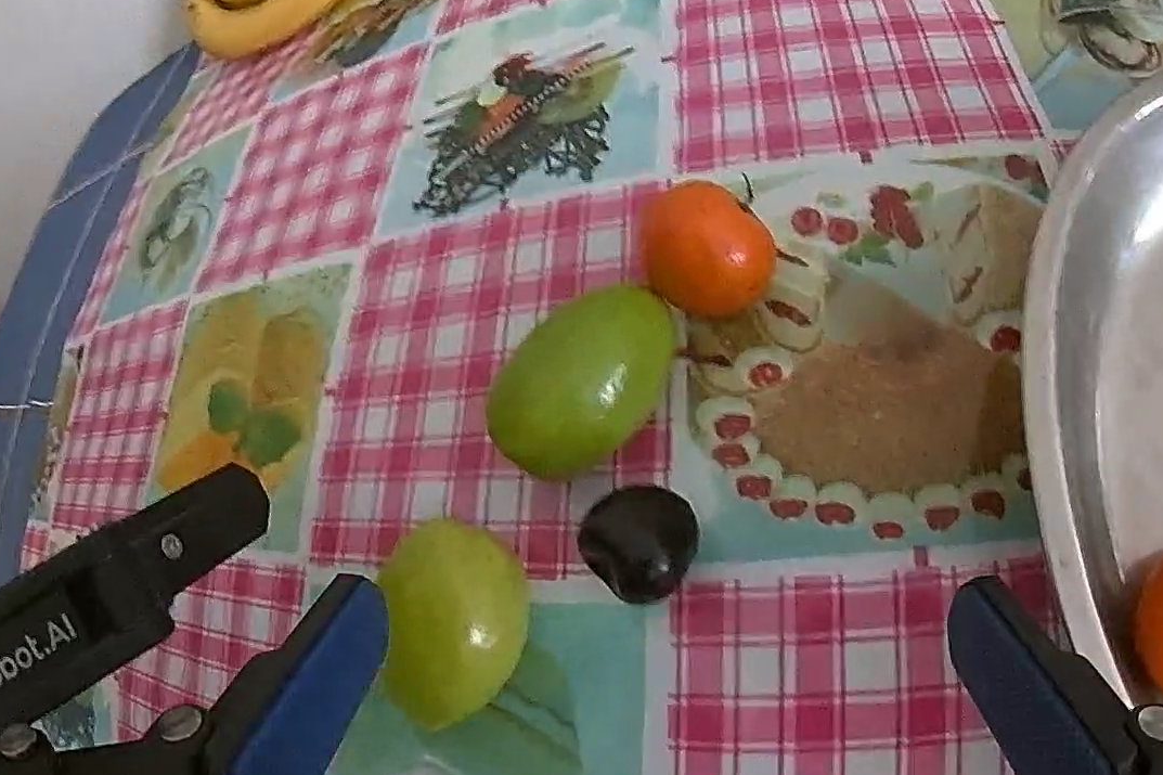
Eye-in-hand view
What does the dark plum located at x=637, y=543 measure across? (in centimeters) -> It's about 2.6 centimeters across.
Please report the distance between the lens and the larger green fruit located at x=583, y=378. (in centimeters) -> 15.1 centimeters.
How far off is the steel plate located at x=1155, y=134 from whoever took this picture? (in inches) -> About 5.4 inches.
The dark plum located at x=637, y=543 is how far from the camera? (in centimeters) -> Roughly 14.3 centimeters.
